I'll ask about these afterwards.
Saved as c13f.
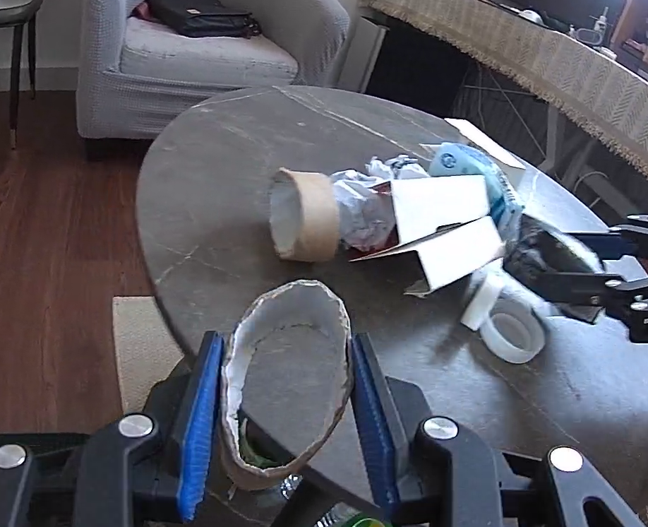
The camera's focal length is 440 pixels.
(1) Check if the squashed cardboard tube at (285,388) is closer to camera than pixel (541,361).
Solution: Yep.
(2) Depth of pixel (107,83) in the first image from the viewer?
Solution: 89.6 cm.
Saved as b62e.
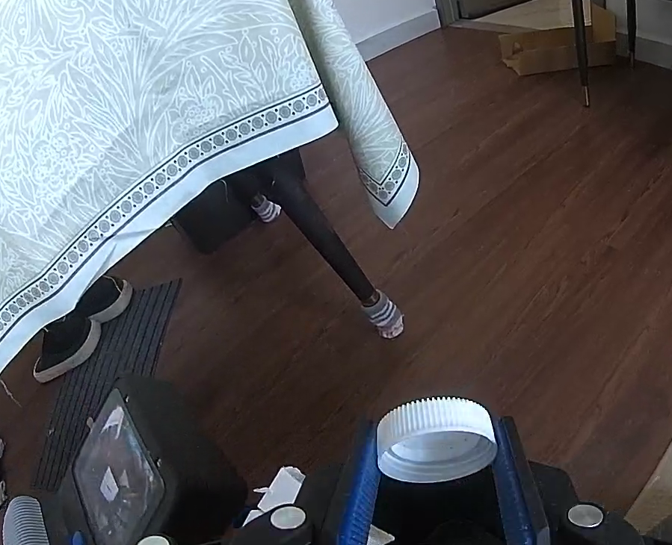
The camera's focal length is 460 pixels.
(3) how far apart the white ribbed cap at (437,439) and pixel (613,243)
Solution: 84.0 cm.
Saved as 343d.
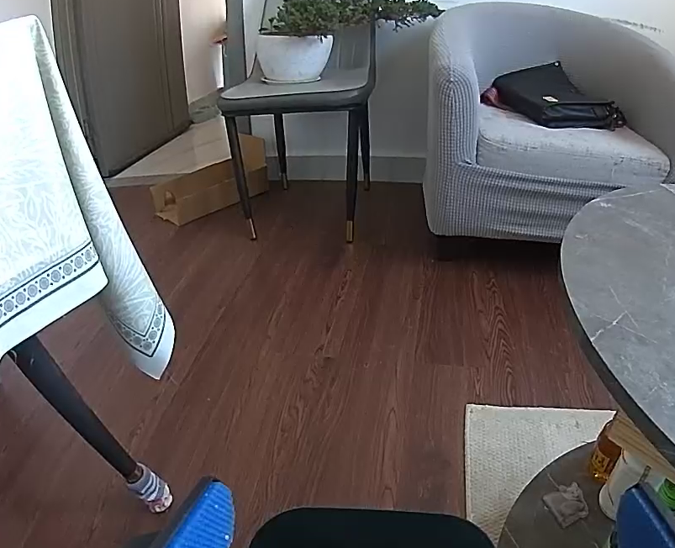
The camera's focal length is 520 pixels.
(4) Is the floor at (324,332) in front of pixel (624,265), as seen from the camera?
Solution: Nope.
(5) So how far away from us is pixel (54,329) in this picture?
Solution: 124.0 cm.
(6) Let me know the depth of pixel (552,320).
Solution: 111.0 cm.
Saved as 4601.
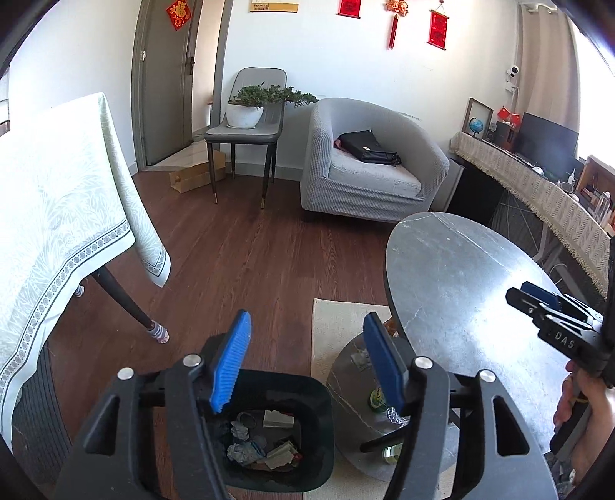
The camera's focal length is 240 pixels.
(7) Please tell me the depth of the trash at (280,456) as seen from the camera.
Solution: 40.5 cm.
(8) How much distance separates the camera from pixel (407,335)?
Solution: 20.0 cm.
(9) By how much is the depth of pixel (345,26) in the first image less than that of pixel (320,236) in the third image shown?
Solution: 49.4 cm.
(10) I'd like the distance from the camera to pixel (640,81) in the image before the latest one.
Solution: 115.5 cm.
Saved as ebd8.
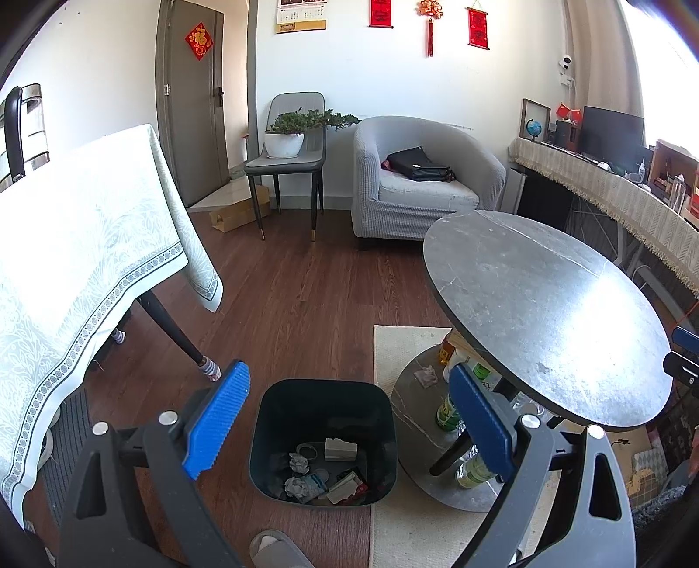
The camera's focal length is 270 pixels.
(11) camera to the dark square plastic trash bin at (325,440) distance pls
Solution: 60.1 cm.
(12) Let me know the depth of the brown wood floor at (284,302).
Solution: 104.9 cm.
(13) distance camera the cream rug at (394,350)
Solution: 86.6 cm.
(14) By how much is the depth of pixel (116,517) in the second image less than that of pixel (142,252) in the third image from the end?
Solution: 142.6 cm.
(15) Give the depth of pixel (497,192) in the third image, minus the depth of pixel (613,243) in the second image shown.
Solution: 38.4 cm.
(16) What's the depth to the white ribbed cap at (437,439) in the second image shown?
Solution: 10.6 cm.
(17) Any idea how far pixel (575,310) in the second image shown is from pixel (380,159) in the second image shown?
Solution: 45.4 cm.
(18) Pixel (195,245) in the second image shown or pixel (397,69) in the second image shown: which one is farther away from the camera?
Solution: Pixel (397,69) in the second image shown.
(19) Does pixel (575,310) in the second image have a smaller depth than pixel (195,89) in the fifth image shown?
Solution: Yep.
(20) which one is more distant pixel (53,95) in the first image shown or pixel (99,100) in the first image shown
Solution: Pixel (53,95) in the first image shown.
